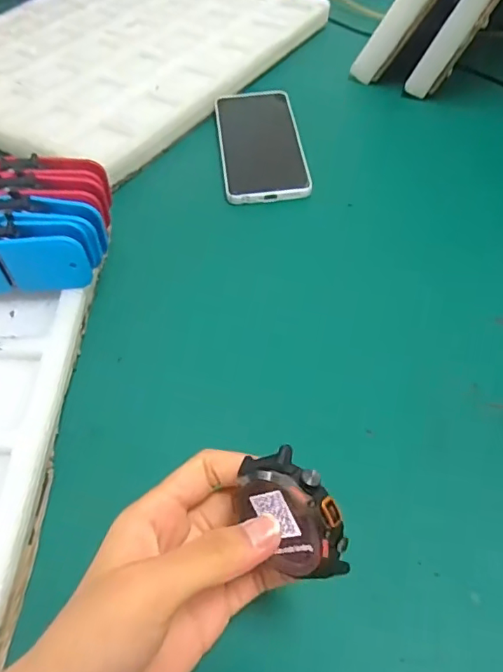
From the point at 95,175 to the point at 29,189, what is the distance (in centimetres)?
4.8

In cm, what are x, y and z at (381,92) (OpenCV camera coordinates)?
(14.5, -27.1, 58.3)

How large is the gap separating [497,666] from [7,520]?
0.847 ft

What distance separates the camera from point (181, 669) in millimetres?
219

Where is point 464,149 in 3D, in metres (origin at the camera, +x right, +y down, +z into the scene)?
(0.211, -0.184, 0.517)

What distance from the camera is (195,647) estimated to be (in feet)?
0.733

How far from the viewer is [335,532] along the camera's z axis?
0.645ft

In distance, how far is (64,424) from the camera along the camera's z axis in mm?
341

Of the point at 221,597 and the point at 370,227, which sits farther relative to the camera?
the point at 370,227

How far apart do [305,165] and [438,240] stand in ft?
0.476

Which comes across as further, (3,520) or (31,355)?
(31,355)

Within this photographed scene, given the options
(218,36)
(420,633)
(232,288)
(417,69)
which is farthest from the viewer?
(218,36)

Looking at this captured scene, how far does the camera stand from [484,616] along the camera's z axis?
27.0cm

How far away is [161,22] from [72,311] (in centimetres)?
47.8

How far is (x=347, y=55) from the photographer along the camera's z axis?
0.629 metres

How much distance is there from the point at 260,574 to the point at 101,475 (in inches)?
5.37

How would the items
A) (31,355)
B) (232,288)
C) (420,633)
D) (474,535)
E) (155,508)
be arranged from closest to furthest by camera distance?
(155,508) < (420,633) < (474,535) < (31,355) < (232,288)

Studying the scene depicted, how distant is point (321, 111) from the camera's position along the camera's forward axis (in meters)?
0.551

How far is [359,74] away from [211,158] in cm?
21.9

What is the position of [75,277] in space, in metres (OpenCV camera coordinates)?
(-0.124, -0.041, 0.369)

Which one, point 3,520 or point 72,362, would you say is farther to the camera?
point 72,362

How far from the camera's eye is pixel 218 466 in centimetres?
24.1

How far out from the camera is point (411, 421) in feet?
1.141
